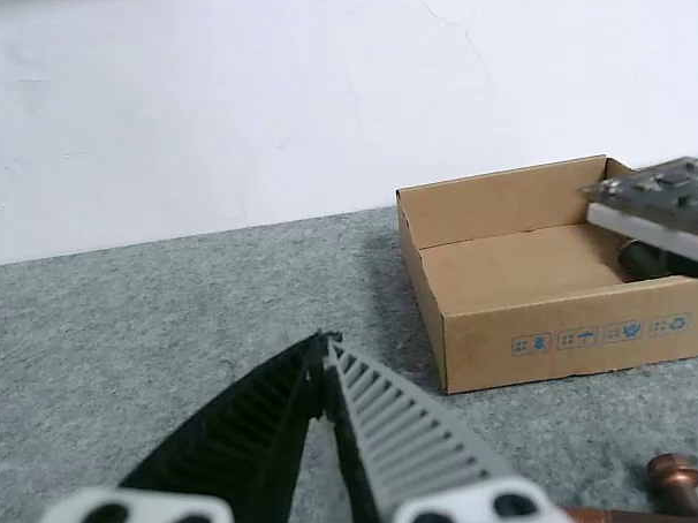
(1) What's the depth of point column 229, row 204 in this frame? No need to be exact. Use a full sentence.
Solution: From where the picture was taken, point column 229, row 204 is about 46 centimeters away.
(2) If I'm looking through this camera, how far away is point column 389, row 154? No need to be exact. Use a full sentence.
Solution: Along the camera's viewing axis, point column 389, row 154 is 45 centimeters out.
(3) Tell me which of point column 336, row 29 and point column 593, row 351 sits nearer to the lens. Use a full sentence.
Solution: For point column 336, row 29 versus point column 593, row 351, closer to the camera is point column 593, row 351.
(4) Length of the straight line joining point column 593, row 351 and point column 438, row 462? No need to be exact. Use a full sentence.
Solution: Point column 593, row 351 and point column 438, row 462 sit about 19 centimeters from each other.
